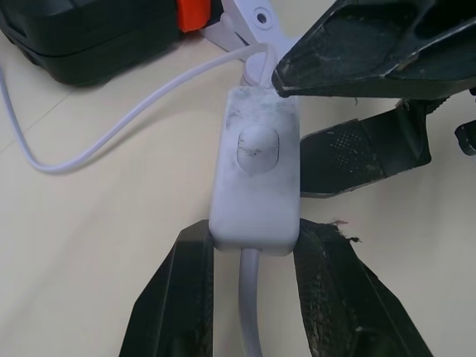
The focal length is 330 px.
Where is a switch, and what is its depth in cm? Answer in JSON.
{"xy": [256, 178], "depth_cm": 9.3}
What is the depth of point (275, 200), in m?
0.090
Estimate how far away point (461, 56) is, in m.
0.062
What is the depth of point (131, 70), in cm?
25.0
